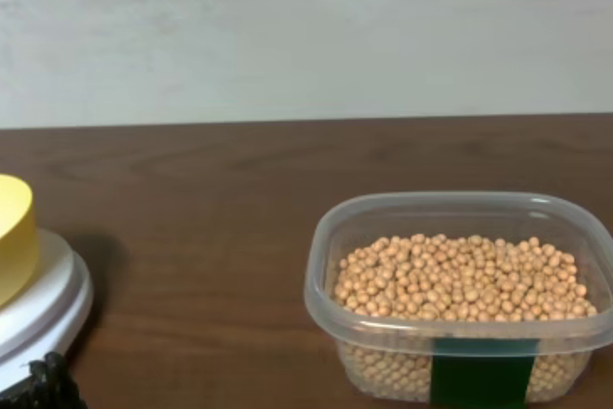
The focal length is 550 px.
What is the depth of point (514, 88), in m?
0.591
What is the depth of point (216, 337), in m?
0.343
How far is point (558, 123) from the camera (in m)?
0.581
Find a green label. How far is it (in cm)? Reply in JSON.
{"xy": [477, 382], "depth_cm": 26.4}
